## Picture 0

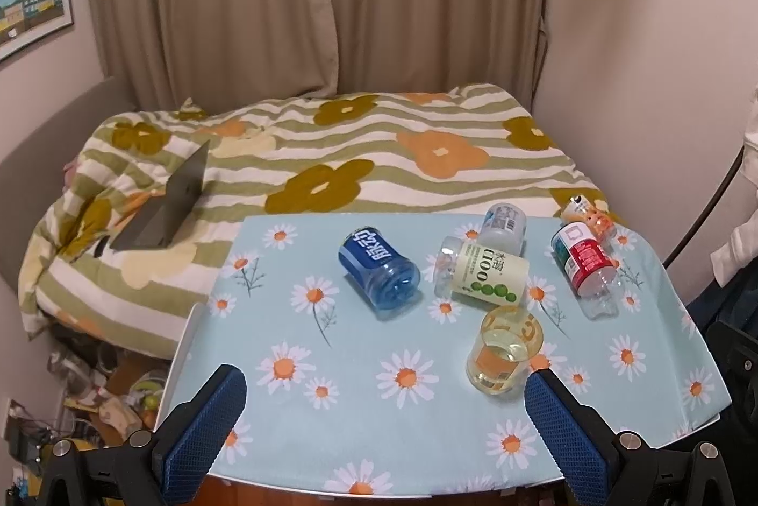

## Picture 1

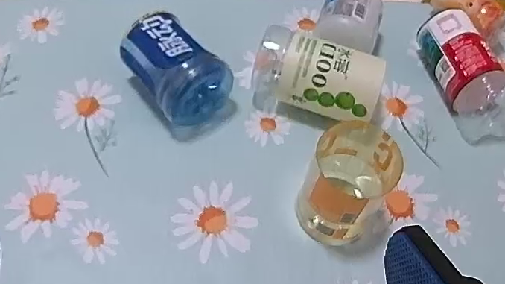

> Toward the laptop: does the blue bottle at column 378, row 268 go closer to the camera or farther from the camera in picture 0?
farther
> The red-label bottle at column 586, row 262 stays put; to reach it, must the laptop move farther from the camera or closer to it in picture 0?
closer
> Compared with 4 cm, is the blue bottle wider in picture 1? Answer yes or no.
yes
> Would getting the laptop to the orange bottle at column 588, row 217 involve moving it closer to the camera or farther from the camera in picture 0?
closer
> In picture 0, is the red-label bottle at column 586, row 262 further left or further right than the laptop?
right
